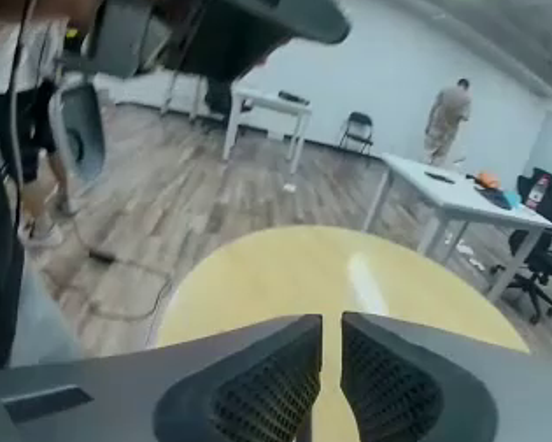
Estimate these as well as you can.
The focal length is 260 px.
- true distance pixel (365, 97) to the table near (283, 263) (metres): 4.40
- the table near (283, 263) depth (from camera) (metres): 0.47
- depth at pixel (512, 65) (metres): 3.29
